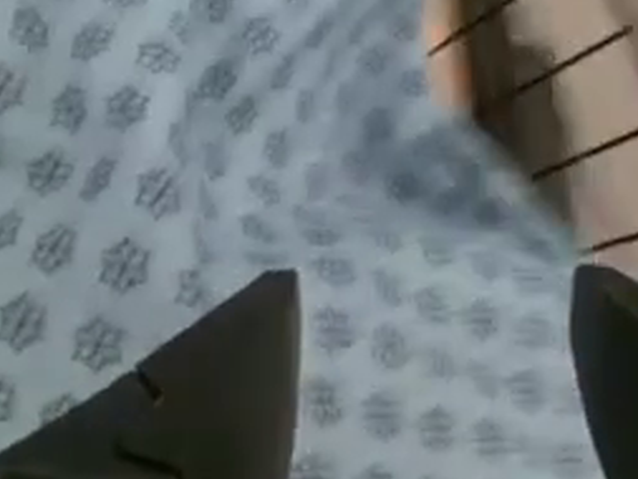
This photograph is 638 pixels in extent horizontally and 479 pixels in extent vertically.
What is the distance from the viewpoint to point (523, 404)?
0.775 ft

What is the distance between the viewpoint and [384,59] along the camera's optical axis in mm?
248

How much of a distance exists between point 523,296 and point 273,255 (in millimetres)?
79

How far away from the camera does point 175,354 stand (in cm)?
8.1

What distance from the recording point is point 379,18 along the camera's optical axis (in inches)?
9.59

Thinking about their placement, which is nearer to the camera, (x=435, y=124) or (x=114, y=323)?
(x=114, y=323)

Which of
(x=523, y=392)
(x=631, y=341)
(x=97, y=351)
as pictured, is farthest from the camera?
(x=523, y=392)

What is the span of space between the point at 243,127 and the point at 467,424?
105mm

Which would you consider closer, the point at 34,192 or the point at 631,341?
the point at 631,341

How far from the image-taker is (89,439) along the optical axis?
6.4cm

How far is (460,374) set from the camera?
0.235 metres

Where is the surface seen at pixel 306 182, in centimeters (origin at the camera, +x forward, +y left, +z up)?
(24.6, 0.4, 1.7)

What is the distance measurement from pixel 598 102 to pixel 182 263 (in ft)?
0.737

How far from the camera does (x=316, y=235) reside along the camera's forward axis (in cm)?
23.9

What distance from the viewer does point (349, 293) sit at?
0.764 feet

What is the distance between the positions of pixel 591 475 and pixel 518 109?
0.161 metres

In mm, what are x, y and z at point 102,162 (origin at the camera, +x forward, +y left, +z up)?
(214, 56, 20)
